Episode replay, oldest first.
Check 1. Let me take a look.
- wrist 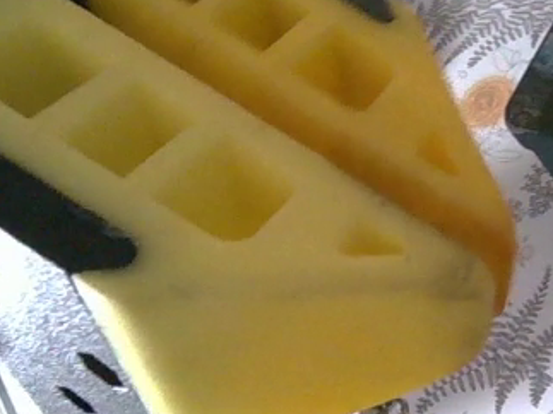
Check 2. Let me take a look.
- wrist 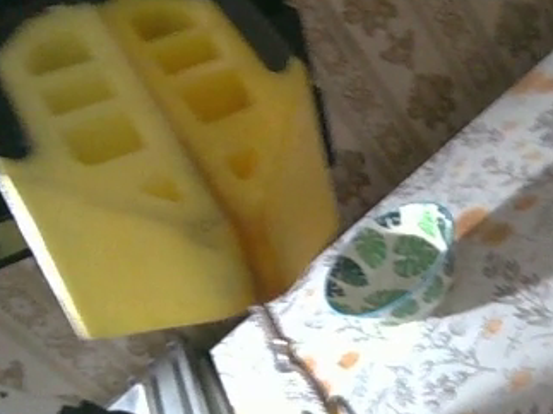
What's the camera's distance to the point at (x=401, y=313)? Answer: 0.496m.
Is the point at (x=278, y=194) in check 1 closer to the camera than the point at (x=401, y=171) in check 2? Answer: Yes.
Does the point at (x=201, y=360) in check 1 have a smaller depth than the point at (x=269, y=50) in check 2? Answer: Yes.
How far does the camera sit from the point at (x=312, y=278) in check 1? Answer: 0.061m.
